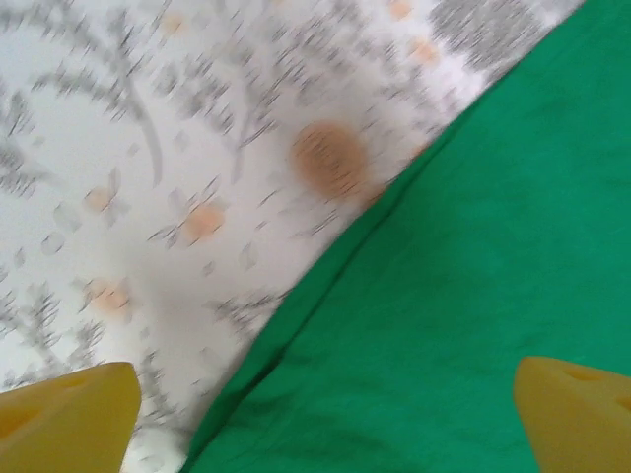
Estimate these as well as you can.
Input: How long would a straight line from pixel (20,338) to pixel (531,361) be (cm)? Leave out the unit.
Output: 16.4
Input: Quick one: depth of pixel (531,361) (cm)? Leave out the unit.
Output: 8.8
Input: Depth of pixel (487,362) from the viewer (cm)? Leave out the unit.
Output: 18.9
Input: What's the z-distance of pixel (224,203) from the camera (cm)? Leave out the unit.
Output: 16.7
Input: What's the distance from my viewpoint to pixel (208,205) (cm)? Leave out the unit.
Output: 16.5
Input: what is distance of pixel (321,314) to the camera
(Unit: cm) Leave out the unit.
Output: 17.0
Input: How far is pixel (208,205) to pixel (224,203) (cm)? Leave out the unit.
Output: 0.7
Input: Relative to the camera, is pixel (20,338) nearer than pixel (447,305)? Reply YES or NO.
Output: YES.
